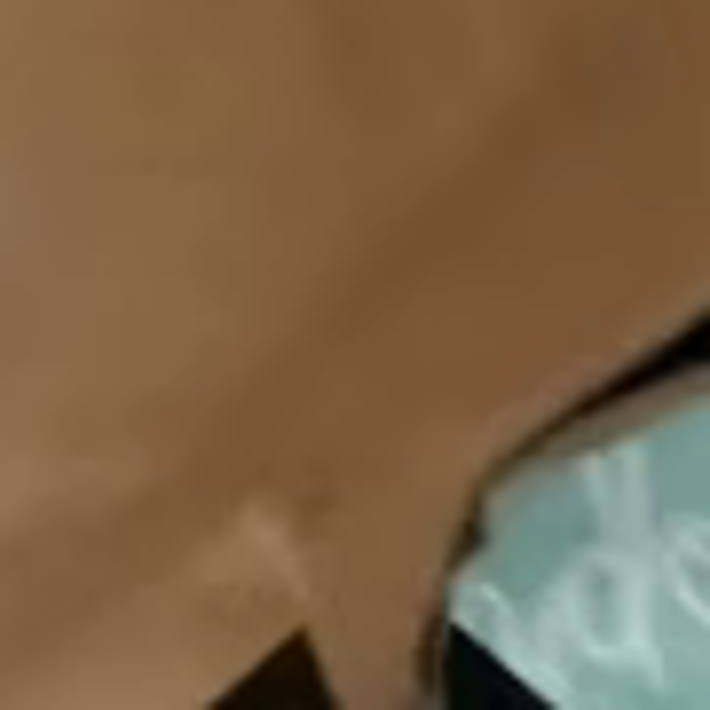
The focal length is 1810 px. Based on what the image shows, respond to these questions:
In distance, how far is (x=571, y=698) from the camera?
0.24 m

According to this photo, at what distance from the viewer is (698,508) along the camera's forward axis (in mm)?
209

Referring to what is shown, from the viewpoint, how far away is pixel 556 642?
9.24 inches

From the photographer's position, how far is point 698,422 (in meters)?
0.20

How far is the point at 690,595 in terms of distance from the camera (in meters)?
0.22

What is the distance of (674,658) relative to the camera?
0.22m

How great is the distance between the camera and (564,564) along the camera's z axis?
0.23 m
